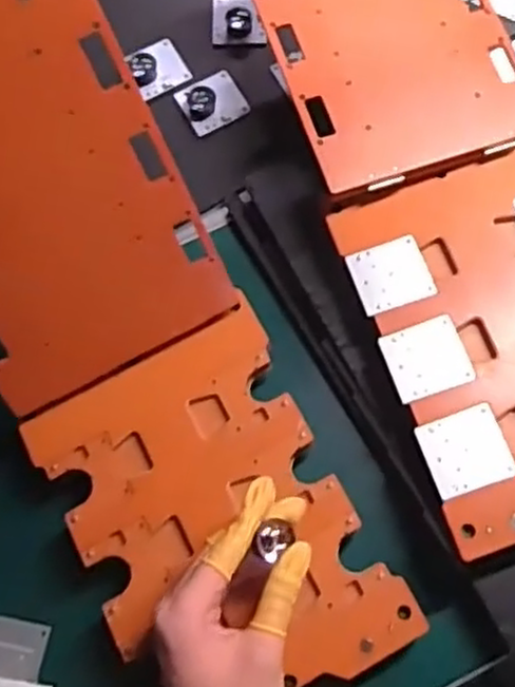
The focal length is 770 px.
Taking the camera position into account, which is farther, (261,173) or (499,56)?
(261,173)

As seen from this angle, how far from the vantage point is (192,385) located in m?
0.516

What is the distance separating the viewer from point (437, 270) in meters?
0.494

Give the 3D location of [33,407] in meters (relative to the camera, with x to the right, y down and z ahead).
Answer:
(-0.143, 0.040, 0.509)

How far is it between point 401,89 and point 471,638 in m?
0.355

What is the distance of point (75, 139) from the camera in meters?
0.439

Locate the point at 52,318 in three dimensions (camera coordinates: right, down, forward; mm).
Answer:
(-127, -16, 491)

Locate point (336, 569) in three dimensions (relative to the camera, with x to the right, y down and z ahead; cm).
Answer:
(4.7, 13.4, 47.0)

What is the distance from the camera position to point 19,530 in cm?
52.4

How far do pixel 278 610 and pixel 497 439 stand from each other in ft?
0.522

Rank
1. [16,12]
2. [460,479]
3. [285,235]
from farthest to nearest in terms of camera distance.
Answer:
[285,235] > [460,479] > [16,12]

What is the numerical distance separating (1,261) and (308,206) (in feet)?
0.712

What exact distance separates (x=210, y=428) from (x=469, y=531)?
6.76 inches

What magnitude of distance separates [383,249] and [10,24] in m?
0.257

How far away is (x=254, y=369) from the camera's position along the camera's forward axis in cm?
51.4

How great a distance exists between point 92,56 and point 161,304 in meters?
0.159

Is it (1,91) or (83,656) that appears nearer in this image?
(1,91)

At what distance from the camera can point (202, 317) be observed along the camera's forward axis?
1.692 ft

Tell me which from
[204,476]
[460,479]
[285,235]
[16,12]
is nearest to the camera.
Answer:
[16,12]

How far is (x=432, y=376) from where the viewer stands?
1.549 ft

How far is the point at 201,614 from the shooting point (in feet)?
1.344

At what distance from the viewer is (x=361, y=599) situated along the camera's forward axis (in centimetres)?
46.5

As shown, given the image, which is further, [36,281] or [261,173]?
[261,173]
